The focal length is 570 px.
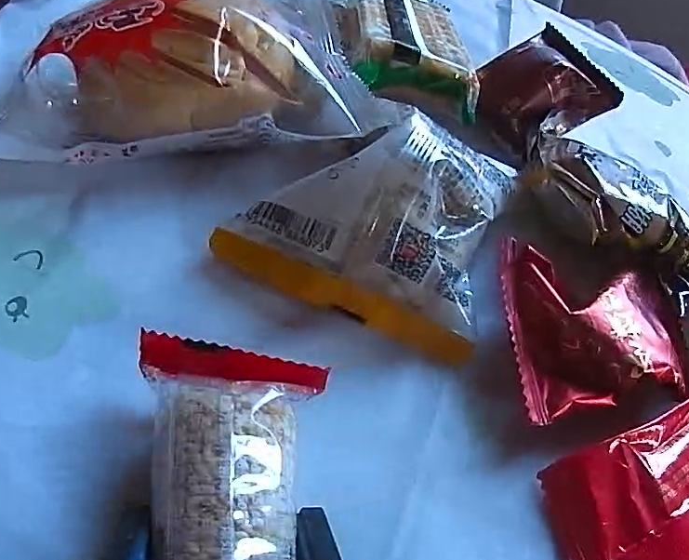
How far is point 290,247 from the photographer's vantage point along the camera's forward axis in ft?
0.506

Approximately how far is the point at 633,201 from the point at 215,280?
14.0 centimetres

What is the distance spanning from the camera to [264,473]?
0.103 m

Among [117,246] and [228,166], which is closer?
[117,246]

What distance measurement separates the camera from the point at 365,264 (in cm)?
15.1

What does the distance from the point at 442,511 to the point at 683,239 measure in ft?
0.424

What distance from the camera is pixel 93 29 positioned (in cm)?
14.9

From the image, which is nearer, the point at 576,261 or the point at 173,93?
the point at 173,93

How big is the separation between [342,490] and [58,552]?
68 millimetres

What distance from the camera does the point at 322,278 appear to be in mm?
153

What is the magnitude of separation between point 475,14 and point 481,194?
0.199 meters

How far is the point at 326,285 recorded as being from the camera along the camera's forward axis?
0.154m

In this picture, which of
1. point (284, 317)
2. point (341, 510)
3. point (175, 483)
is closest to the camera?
point (175, 483)

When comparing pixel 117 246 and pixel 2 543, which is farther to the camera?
pixel 117 246

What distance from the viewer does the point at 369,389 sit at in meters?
0.148

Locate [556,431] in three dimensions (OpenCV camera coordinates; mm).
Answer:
(63, 40, 154)

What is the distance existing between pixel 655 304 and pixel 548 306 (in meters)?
0.047

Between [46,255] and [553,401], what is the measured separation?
0.492ft

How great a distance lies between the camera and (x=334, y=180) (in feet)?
0.512

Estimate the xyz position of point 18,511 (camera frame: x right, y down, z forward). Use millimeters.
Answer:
(-73, 51, 106)

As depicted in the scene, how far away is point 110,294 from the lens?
148 millimetres

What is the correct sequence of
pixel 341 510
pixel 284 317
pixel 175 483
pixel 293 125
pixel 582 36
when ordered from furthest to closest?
pixel 582 36, pixel 293 125, pixel 284 317, pixel 341 510, pixel 175 483

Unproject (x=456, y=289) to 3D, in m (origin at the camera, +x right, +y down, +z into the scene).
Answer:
(0.031, 0.002, 0.157)
